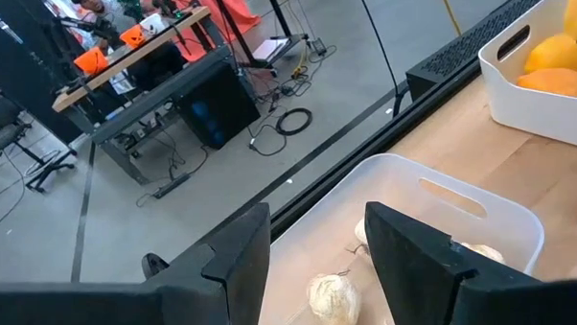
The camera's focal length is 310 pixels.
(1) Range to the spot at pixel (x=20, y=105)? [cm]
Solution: about 350.6 cm
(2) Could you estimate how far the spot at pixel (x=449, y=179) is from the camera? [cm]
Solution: about 22.5 cm
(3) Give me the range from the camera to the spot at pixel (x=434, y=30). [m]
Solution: about 2.252 m
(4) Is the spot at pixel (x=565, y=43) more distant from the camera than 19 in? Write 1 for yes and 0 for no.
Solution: 0
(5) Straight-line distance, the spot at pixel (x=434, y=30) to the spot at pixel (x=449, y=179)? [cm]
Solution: about 243.9 cm
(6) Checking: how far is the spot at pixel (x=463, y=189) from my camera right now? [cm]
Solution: about 21.8 cm
